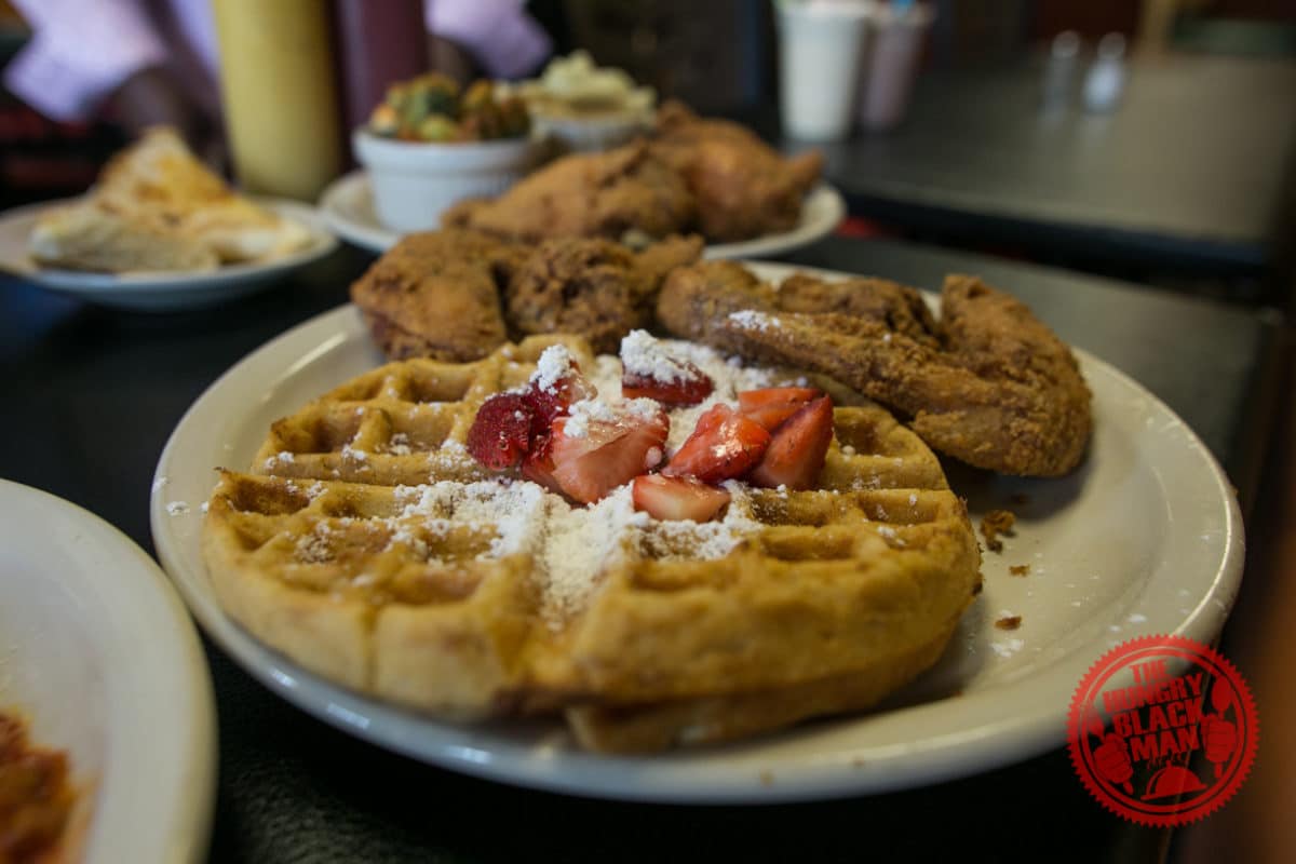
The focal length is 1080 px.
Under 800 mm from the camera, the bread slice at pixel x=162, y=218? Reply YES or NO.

YES.

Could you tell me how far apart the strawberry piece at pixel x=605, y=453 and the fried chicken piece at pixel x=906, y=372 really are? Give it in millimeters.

approx 97 mm

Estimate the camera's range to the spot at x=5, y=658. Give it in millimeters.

The depth is 231 mm.

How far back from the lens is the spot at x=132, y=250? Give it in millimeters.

I'd estimate 443 mm.

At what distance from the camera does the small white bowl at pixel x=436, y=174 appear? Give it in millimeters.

It's 517 mm away.

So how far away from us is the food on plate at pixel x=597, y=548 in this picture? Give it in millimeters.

Approximately 245 mm.

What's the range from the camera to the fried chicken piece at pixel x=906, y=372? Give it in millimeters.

I'd estimate 309 mm.

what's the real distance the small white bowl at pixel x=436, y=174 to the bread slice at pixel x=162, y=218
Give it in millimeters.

123 mm

